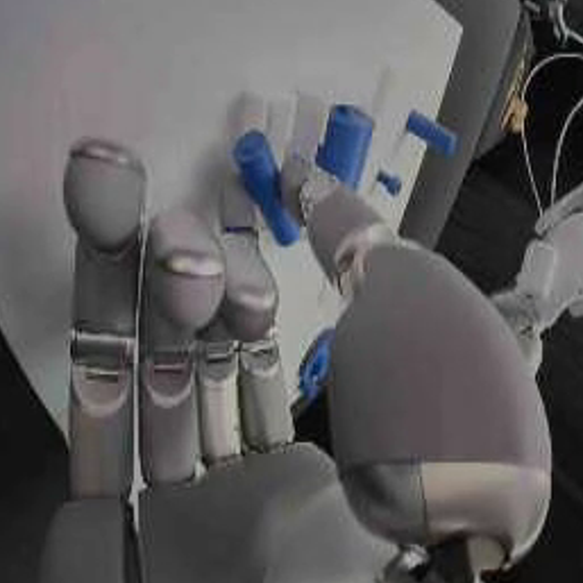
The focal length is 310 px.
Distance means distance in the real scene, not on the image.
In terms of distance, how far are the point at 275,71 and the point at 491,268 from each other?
183.3cm

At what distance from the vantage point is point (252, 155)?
0.394 feet

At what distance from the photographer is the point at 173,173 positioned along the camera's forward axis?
4.56 inches

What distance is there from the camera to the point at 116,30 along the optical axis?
7.2cm

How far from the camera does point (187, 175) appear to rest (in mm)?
121

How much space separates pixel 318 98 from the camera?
0.152 m

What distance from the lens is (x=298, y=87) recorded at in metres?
0.139

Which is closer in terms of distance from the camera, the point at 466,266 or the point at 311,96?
the point at 311,96

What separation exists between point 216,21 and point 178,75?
2.2cm

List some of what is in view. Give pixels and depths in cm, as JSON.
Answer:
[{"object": "short blue peg", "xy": [264, 182], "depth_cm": 12.7}, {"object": "blue cylinder", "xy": [352, 137], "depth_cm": 14.0}]

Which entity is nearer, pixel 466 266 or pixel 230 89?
pixel 230 89

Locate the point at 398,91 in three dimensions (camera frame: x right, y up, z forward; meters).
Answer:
(0.083, 0.122, 0.207)

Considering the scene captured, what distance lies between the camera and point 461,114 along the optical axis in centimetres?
37.8

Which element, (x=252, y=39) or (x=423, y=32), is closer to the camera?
(x=252, y=39)

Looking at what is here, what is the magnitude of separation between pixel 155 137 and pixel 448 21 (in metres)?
0.271

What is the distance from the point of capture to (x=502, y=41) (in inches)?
15.55

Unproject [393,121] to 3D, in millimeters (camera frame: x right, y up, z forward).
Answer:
(83, 109, 222)
